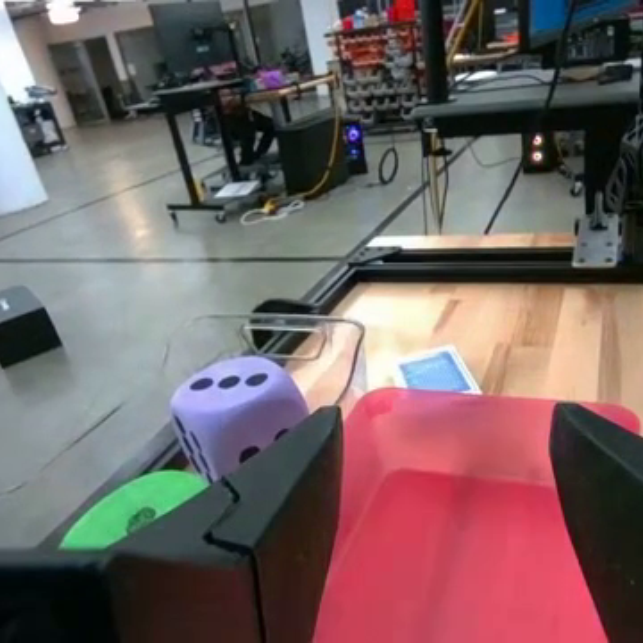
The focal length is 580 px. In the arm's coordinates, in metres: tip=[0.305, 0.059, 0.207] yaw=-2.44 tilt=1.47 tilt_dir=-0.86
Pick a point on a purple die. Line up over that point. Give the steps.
Purple die: at (240, 402)
Going straight down, the gripper lands: below the picture
Error right in the picture ≈ -0.141 m
Error up in the picture ≈ 0.247 m
Picture right, in the arm's axes = (cos(yaw), sin(yaw)) = (cos(-2.44), sin(-2.44)) = (-0.764, -0.645)
Picture up, in the arm's axes = (-sin(yaw), cos(yaw)) = (0.645, -0.764)
Move = error right * picture right + error up * picture up = -0.141 * (-0.764, -0.645) + 0.247 * (0.645, -0.764) = (0.267, -0.098) m
Goal = tip + move = (0.305, 0.059) + (0.267, -0.098) = (0.572, -0.039) m
Length of the move = sqrt(0.267^2 + (-0.098)^2) = 0.284 m
Lined up already (within 0.02 m)? 0.284 >= 0.02, so no
